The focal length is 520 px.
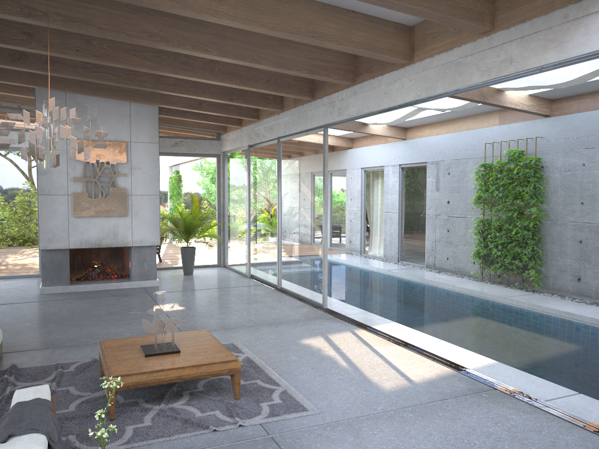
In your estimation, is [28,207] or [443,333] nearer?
[443,333]

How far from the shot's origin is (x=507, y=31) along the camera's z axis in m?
4.33

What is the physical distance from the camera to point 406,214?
42.3 feet

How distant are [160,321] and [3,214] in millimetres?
7734

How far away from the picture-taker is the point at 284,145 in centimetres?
913

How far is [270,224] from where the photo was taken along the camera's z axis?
32.3 ft

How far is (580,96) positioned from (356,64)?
4.40m

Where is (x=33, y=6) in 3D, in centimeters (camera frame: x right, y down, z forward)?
(-260, -214, 507)

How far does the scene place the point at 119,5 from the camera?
539cm

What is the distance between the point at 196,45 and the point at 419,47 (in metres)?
2.42

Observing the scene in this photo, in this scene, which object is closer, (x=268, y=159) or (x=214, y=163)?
(x=268, y=159)

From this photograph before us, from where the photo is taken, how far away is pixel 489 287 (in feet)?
31.4

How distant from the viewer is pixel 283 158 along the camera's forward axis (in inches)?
362

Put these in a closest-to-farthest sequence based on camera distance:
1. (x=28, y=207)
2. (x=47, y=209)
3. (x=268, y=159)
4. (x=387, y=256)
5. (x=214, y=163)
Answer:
(x=47, y=209) < (x=268, y=159) < (x=28, y=207) < (x=214, y=163) < (x=387, y=256)

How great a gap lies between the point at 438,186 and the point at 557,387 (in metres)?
7.44

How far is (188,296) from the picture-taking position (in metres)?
8.82

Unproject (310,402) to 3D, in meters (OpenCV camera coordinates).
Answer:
(0.09, 1.48, 4.30)

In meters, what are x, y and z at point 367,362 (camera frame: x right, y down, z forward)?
(0.70, 1.42, 5.35)

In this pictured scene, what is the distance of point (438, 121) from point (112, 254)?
7.85 metres

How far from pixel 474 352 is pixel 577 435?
196 cm

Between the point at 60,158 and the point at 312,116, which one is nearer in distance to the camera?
the point at 312,116

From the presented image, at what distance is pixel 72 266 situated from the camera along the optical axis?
36.3 ft

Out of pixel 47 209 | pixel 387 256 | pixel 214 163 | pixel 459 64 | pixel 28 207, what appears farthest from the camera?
pixel 387 256
